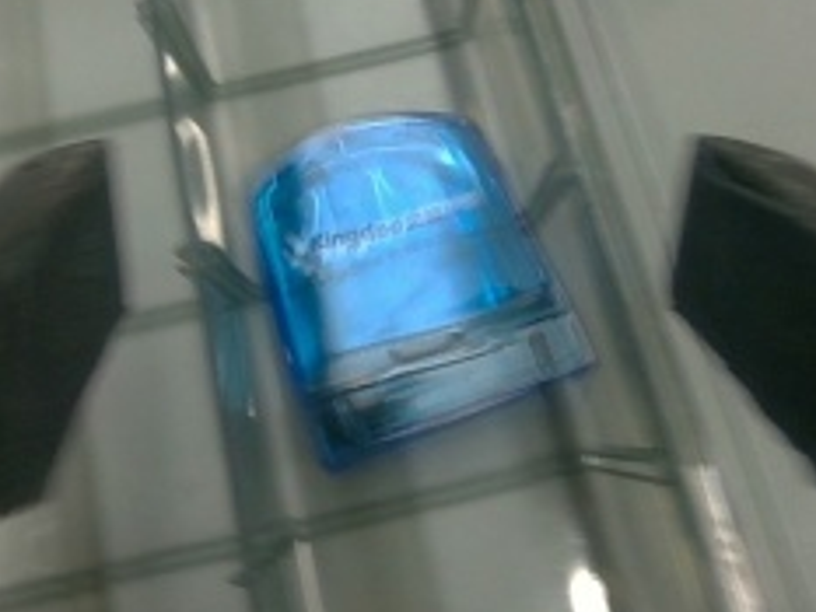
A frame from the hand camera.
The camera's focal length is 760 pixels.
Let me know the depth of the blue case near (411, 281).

About 14.0 cm.

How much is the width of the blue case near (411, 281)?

About 5.1 cm.

